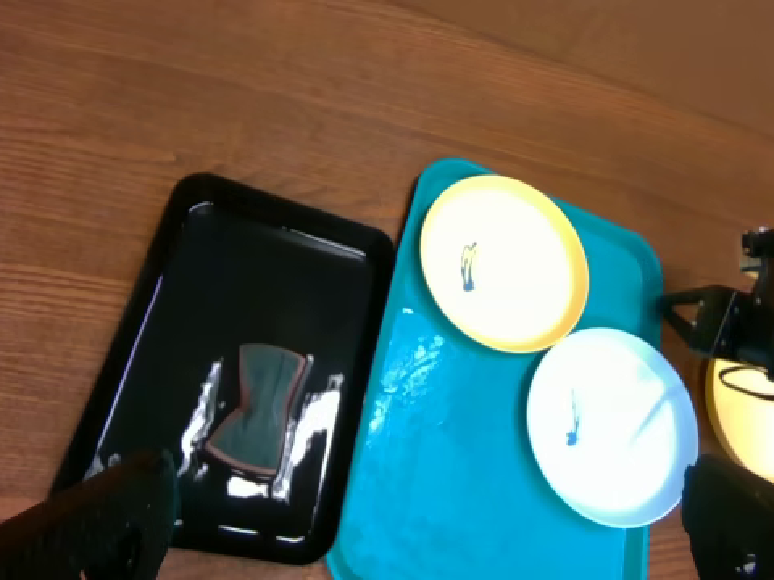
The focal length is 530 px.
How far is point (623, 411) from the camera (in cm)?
53.7
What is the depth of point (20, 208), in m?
0.399
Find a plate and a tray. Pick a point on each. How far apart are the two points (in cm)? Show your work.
Plate: pixel (611, 418), depth: about 53.0 cm
Tray: pixel (234, 376), depth: about 41.7 cm
Difference across the image: about 34.5 cm
Depth difference = 53.0 - 41.7 = 11.3 cm
Straight-line distance = sqrt(difference across the image^2 + depth difference^2) = sqrt(34.5^2 + 11.3^2) = 36.3 cm
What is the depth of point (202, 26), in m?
0.503
